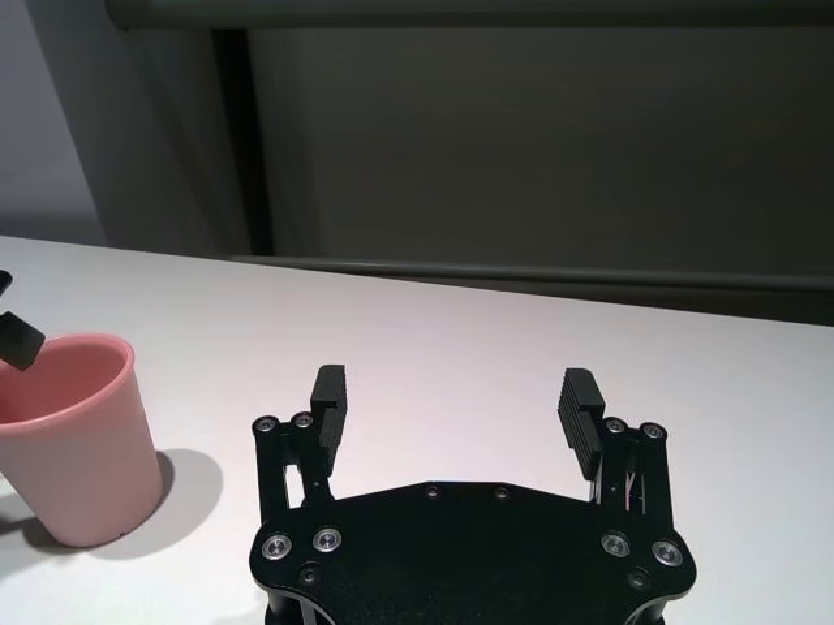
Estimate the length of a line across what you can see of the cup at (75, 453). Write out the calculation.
Real size ≈ 9.9 cm
Opposite edges: (50, 340), (96, 543)
Size in the image = √((96 − 50)² + (543 − 340)²) = 208 px
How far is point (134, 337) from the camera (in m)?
0.400
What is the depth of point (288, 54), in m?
0.836
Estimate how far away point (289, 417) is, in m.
0.321
